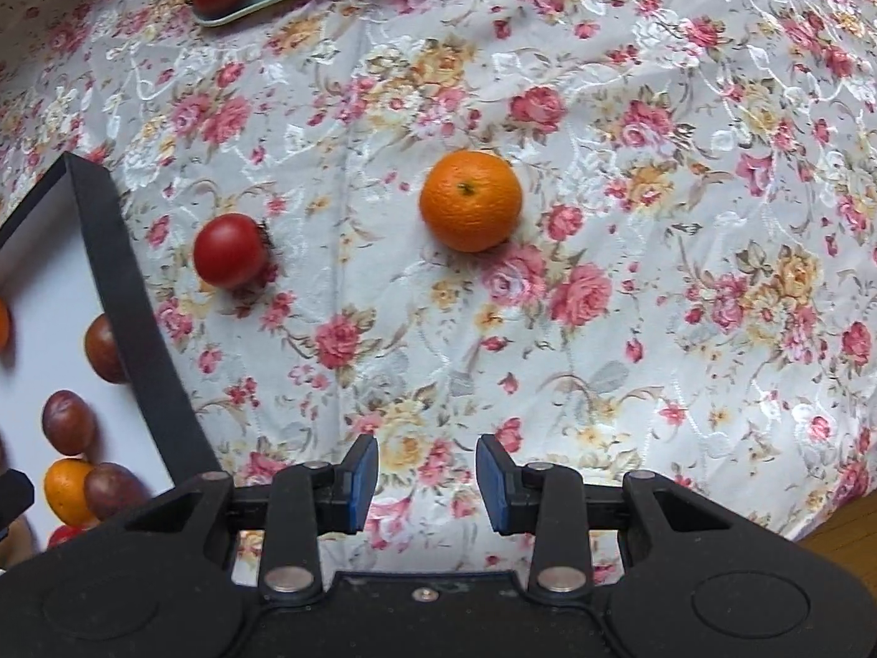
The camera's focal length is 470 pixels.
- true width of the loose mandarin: 3.9 centimetres.
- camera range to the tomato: 18.2 centimetres.
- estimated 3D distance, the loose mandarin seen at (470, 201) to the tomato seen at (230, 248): 10.1 centimetres.
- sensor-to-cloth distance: 18.4 centimetres.
